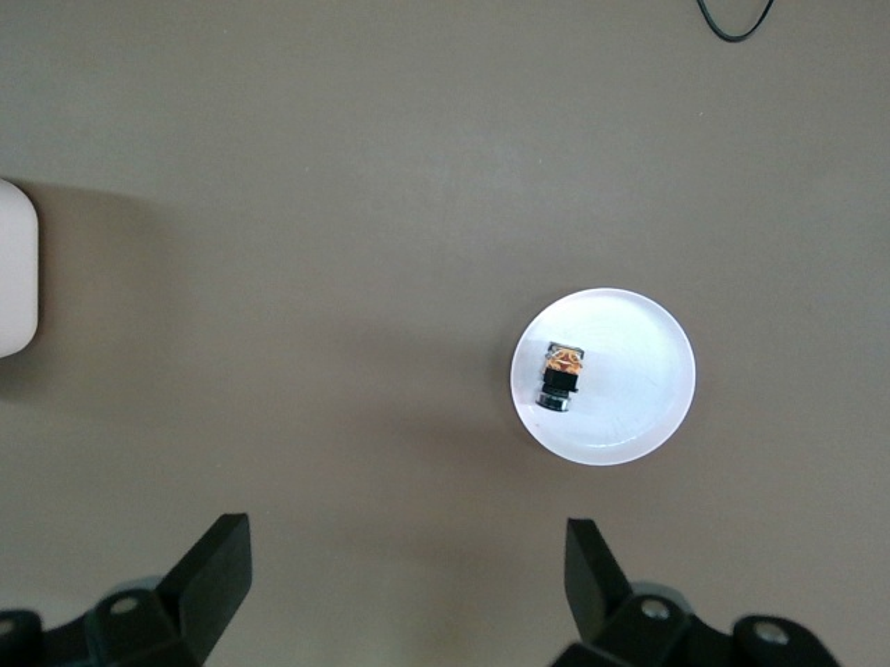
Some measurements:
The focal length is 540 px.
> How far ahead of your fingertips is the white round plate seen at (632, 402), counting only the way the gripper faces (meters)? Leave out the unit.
0.392
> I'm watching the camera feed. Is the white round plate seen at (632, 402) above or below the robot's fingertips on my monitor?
Above.
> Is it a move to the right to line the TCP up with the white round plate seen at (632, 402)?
Yes.
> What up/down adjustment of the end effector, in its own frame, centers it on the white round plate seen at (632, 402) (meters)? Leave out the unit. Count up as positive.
-0.056
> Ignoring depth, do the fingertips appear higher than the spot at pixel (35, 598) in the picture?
Yes.
